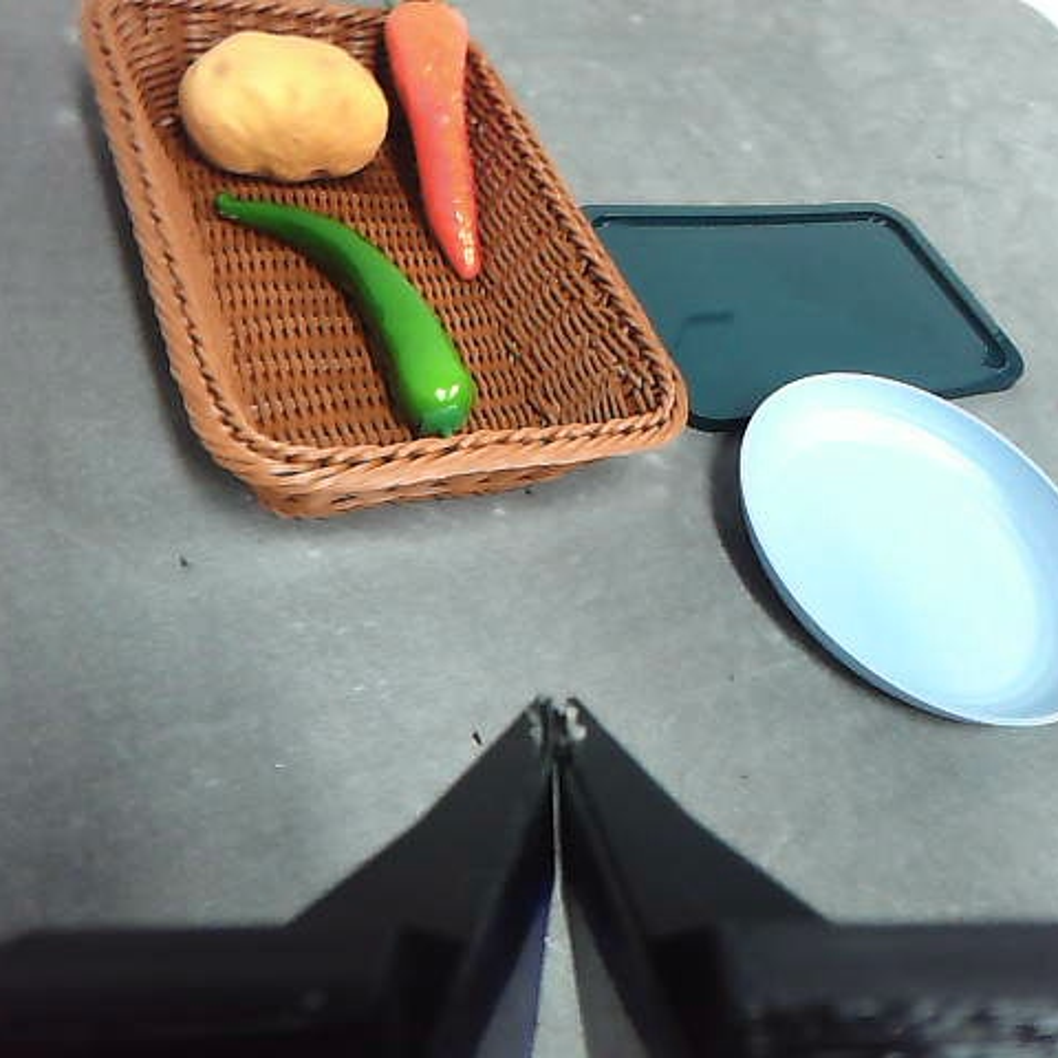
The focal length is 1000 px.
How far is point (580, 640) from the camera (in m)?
0.40
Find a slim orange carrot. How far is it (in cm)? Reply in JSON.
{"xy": [437, 124], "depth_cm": 47.9}
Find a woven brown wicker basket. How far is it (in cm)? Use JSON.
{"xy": [474, 446], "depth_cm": 35.6}
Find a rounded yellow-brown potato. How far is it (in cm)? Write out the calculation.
Pixel: (283, 104)
Edge pixels: (180, 96), (386, 119)
Apparent span = sqrt((386 - 180)^2 + (119 - 96)^2) = 207 px
True span ≈ 9.0 cm
Depth = focal length * true span / apparent span = 1000 * 9.0 / 207 = 43.5 cm
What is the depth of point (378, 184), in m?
0.51
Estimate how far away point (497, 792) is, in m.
0.10
